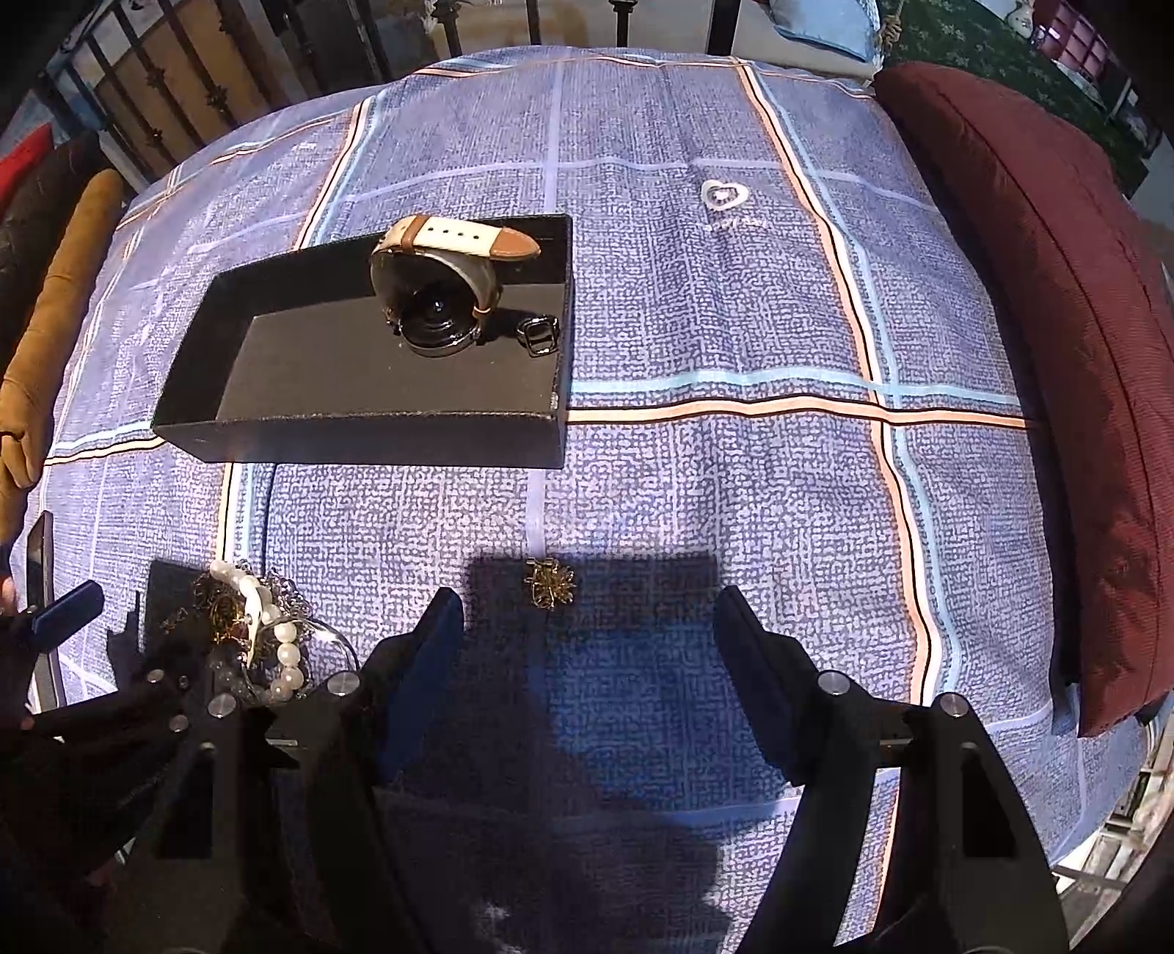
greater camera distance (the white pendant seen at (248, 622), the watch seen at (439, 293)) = The watch
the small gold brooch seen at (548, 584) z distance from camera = 6.2 in
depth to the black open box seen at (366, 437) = 5.9 in
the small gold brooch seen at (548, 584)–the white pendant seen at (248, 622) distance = 5.2 in
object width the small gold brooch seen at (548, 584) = 0.7 in
